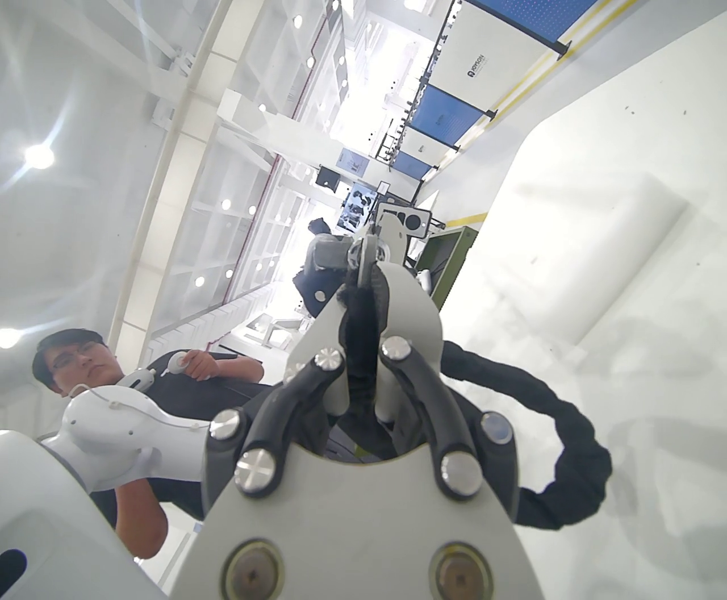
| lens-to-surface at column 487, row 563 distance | 4 cm |
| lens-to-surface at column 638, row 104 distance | 29 cm |
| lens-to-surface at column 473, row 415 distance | 7 cm |
